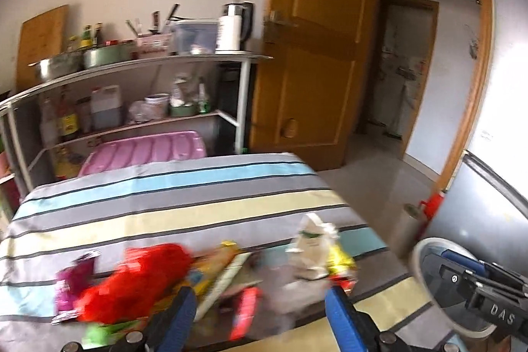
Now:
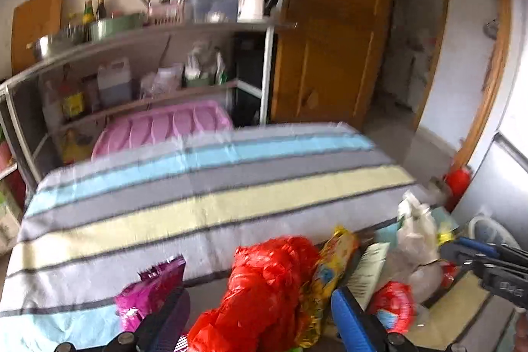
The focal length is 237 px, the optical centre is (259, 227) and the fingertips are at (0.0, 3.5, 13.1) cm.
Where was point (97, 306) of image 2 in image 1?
[49, 284]
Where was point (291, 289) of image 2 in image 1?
[153, 280]
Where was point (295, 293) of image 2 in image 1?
[157, 284]
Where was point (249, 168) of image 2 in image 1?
[178, 192]
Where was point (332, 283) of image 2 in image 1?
[203, 283]
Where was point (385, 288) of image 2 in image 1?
[240, 293]
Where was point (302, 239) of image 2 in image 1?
[173, 247]
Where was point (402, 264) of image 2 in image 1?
[288, 276]
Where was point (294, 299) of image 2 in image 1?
[154, 288]
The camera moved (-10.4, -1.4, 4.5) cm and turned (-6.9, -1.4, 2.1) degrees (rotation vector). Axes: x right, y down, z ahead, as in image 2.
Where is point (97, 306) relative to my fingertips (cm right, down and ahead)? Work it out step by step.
In image 1: (49, 284)
Lens distortion: too large to triangulate
Depth by eye ≈ 15.5 cm
Right of the camera ≈ -13.5 cm
Down from the camera ≈ 6.6 cm
Offset = (right, down, depth) − fingertips = (-13.5, 6.6, 15.5) − (0.0, 3.5, 13.1) = (-13.5, 3.1, 2.4) cm
Would the fingertips close on that exact spot? no
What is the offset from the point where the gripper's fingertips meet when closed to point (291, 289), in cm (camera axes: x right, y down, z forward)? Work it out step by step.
In image 1: (153, 280)
Lens distortion: too large to triangulate
Depth by eye ≈ 14.1 cm
Right of the camera = (x − centre x) × depth ÷ focal length = (291 − 259) × 14.1 ÷ 237 = 1.9 cm
Down from the camera = (y − centre y) × depth ÷ focal length = (289 − 227) × 14.1 ÷ 237 = 3.7 cm
Offset = (right, down, depth) − fingertips = (1.9, 3.7, 14.1) − (0.0, 3.5, 13.1) = (1.9, 0.2, 1.0) cm
Would the fingertips close on that exact spot? maybe
